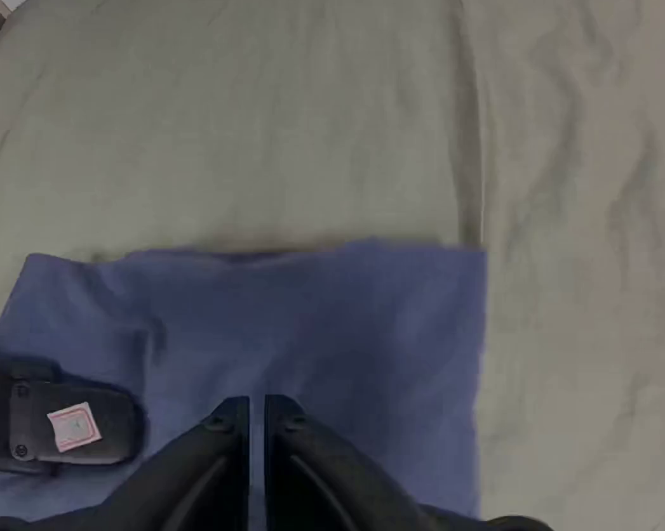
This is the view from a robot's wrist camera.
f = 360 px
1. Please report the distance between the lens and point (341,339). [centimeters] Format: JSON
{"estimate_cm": 16.6}
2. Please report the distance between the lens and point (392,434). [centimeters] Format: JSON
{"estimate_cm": 14.8}
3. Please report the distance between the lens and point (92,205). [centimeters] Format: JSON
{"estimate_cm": 22.0}
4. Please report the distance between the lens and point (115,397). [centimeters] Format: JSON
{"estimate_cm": 14.9}
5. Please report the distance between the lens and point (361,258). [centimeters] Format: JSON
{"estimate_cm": 17.7}
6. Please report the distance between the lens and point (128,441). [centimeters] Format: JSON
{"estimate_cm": 14.2}
